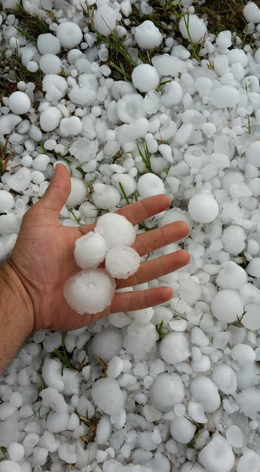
Operator: Is the ice ball at (89,291)'s width under 1 in? Answer in JSON.
Robot: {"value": false}
